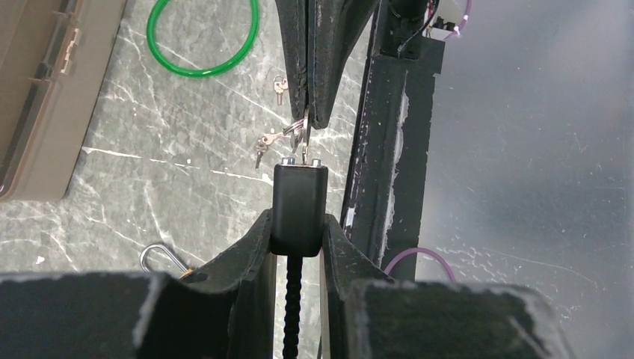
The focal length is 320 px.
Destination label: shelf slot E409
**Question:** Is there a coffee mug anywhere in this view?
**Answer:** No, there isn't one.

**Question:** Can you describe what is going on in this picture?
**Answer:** Dark gripper fingers hold a black object with a twisted dark cord or cable below it, while another dark gripper at the top is close to some keys at its upper end. Around them, a green ring, a loose key, a metal clip and a brownish-grey container sit on a grey marble-look surface. A black frame and a smooth grey area run along the right side.

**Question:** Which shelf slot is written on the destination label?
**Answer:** E409

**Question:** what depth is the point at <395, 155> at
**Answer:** 533mm

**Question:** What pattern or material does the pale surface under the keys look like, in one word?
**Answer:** Marble

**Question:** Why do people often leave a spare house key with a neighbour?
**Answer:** So they can still get in if they lose their own key or lock themselves out.

